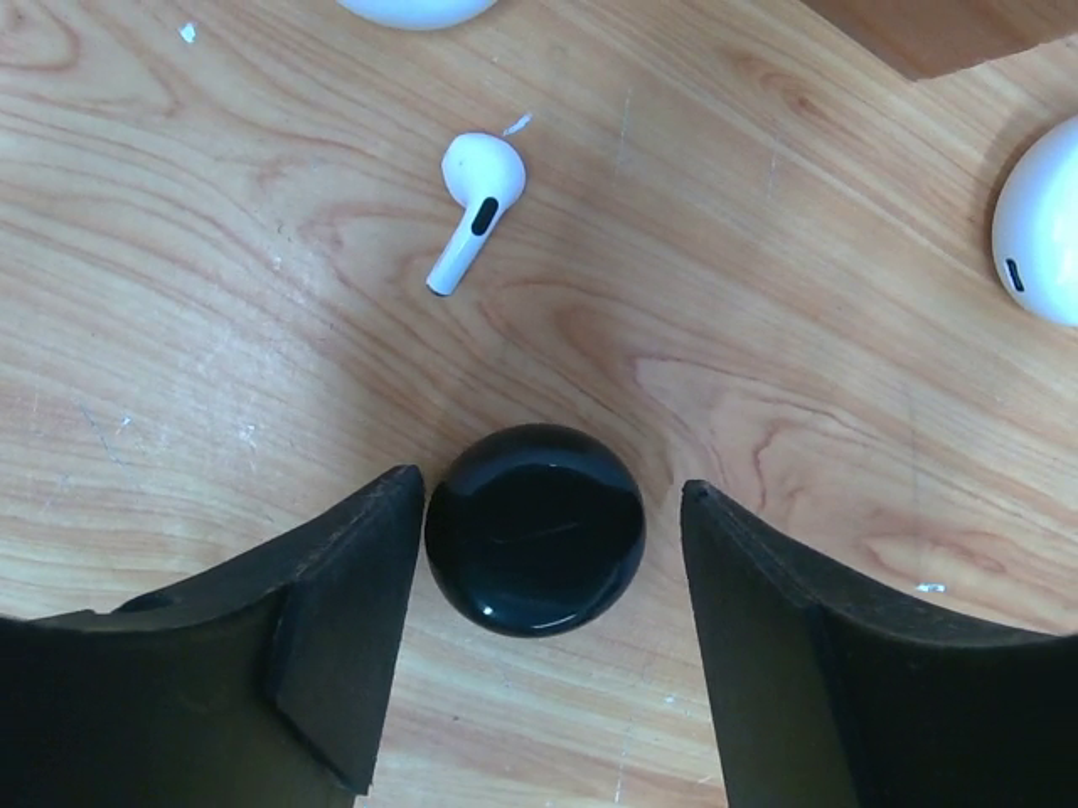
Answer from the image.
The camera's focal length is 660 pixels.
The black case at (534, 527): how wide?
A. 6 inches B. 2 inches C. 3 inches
B
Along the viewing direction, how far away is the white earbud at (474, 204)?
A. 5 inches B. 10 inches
A
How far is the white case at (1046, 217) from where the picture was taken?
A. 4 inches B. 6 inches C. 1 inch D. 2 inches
B
